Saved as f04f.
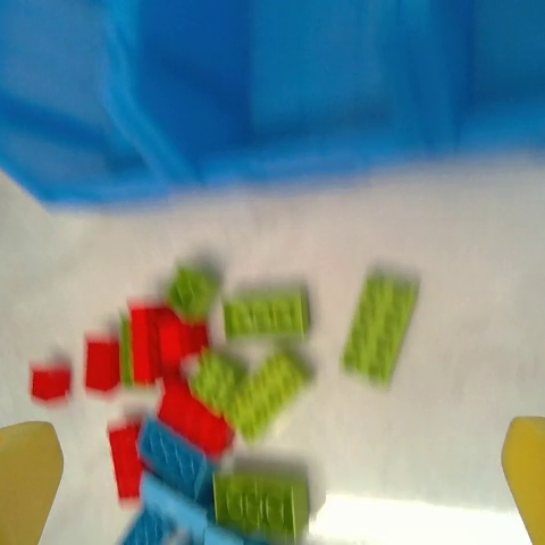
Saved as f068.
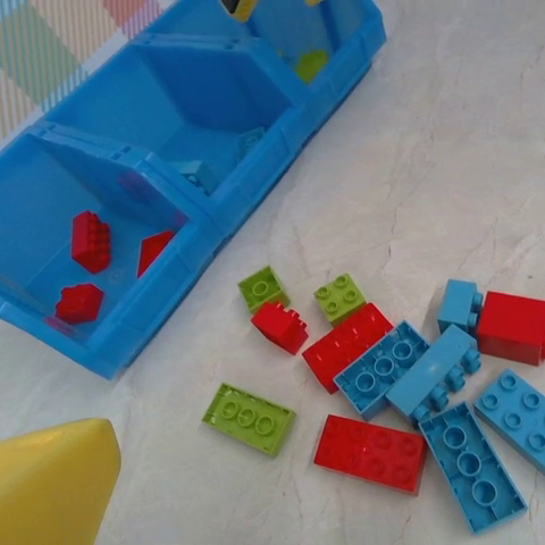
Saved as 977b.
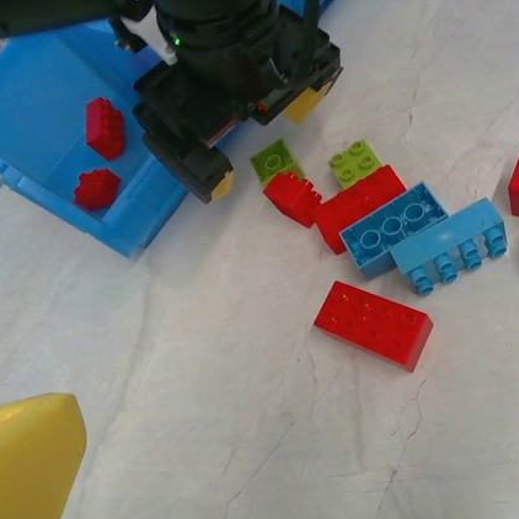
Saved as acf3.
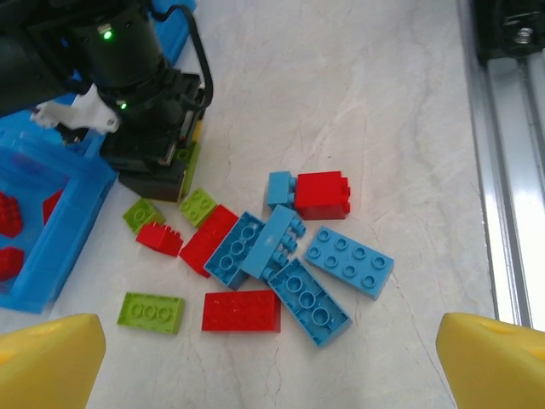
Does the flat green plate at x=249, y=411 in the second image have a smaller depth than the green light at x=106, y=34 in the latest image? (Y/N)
N.
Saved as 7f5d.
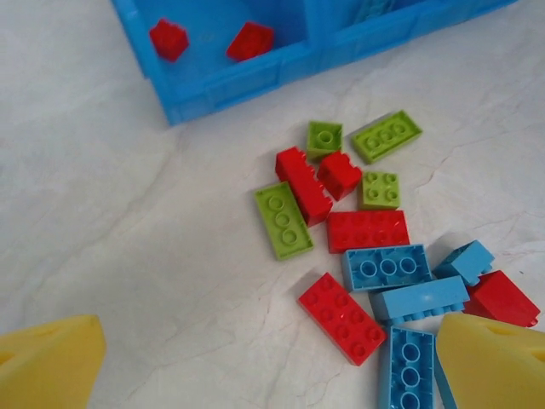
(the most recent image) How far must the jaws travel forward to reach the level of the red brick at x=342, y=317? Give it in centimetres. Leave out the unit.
11.8
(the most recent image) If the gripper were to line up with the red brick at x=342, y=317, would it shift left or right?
right
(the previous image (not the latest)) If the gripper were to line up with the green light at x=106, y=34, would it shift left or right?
left
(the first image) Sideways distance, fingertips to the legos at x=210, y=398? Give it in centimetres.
left 4.7
